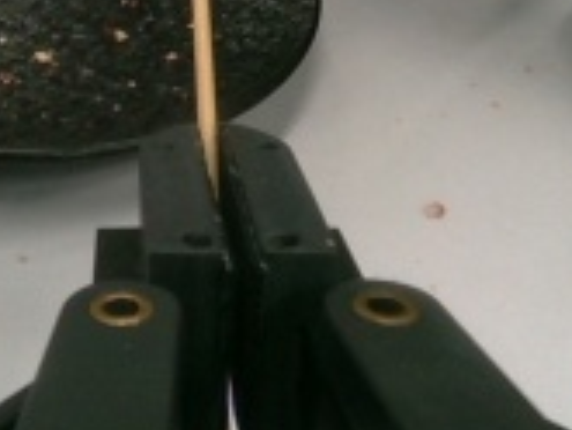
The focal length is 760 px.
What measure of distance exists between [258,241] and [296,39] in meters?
0.162

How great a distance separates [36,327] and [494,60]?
0.202 meters

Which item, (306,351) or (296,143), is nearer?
(306,351)

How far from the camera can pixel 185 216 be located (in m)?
0.084

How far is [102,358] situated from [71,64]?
166 millimetres

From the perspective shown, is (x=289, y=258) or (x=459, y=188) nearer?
(x=289, y=258)

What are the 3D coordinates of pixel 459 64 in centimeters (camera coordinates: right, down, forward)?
(6.2, -5.6, 28.8)

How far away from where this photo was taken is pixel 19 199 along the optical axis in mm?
189

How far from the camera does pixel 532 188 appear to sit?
0.250 m

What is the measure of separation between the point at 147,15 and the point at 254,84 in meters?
0.052

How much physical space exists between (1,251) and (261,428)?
4.60 inches

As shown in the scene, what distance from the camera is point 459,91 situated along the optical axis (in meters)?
0.276

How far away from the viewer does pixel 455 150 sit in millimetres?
253

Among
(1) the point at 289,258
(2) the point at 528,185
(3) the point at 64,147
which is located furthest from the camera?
(2) the point at 528,185

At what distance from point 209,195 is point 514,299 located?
0.146m

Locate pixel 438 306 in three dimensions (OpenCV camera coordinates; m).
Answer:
(0.014, 0.008, 0.075)

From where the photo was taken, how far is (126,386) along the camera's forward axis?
61mm

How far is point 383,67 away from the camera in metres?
0.274

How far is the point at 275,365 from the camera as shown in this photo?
80mm

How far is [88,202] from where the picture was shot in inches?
7.68

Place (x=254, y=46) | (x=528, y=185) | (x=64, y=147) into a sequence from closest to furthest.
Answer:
(x=64, y=147)
(x=254, y=46)
(x=528, y=185)

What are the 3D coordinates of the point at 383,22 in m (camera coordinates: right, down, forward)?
(0.036, -0.073, 0.294)

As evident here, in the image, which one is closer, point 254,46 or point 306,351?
point 306,351
